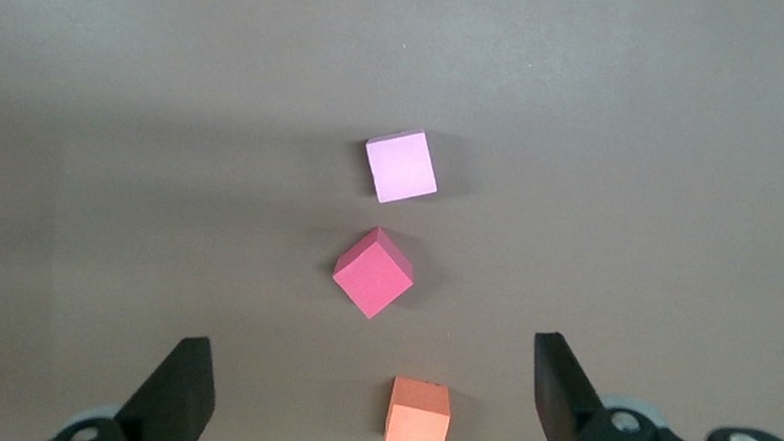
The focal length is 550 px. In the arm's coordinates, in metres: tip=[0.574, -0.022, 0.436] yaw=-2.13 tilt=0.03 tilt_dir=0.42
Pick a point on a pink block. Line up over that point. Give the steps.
Pink block: at (400, 157)
Where the gripper would land: (405, 163)
Error right in the picture ≈ -0.005 m
Error up in the picture ≈ 0.006 m
Picture right, in the arm's axes = (cos(yaw), sin(yaw)) = (cos(-2.13), sin(-2.13)) = (-0.531, -0.848)
Picture up, in the arm's axes = (-sin(yaw), cos(yaw)) = (0.848, -0.531)
Move = error right * picture right + error up * picture up = -0.005 * (-0.531, -0.848) + 0.006 * (0.848, -0.531) = (0.008, 0.001) m
Target = tip + move = (0.574, -0.022) + (0.008, 0.001) = (0.582, -0.021) m
Distance to move = sqrt(0.008^2 + 0.001^2) = 0.008 m
Lined up before moving (within 0.02 m)? 0.008 < 0.02, so yes
